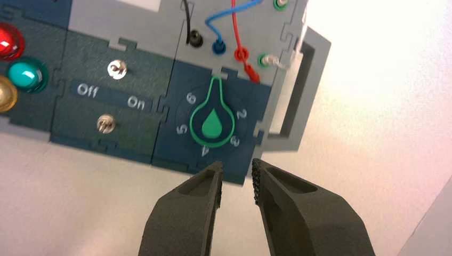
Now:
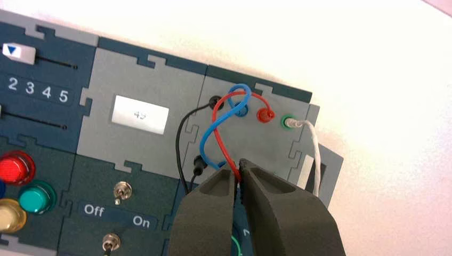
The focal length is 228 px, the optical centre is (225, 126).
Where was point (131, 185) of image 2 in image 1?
[126, 65]
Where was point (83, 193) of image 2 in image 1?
[76, 72]
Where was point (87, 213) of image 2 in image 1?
[80, 93]
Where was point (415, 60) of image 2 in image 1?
out of view
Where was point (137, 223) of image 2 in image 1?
[131, 104]
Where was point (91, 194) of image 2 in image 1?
[85, 74]
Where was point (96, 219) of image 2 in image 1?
[89, 100]
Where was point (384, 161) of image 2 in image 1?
[367, 76]
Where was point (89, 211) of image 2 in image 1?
[82, 91]
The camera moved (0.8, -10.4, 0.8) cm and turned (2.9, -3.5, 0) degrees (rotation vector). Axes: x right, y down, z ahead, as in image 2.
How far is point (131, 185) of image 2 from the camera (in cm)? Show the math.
Match in image 1: (126, 65)
Lens distortion: small
Corrected for the turn = (126, 65) rotated by (-2.9, 3.5, 0) degrees = (143, 79)
Shift in y = 79 − 185 = -106 px
Pixels from centre = 79 − 126 = -47 px
Depth = (focal length × move down − pixels from centre × move ahead) ÷ shift = (228 × (-10.4) − (-47) × 0.8) ÷ (-106) = (-2371.2 − (-37.6)) ÷ (-106) = -2333.6 ÷ (-106) = 22.0 cm
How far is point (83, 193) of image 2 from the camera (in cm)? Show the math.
Match in image 1: (76, 72)
Lens distortion: small
Corrected for the turn = (76, 72) rotated by (-2.9, 3.5, 0) degrees = (97, 86)
Shift in y = 86 − 193 = -107 px
Pixels from centre = 86 − 126 = -40 px
Depth = (focal length × move down − pixels from centre × move ahead) ÷ shift = (228 × (-10.4) − (-40) × 0.8) ÷ (-107) = (-2371.2 − (-32)) ÷ (-107) = -2339.2 ÷ (-107) = 21.9 cm
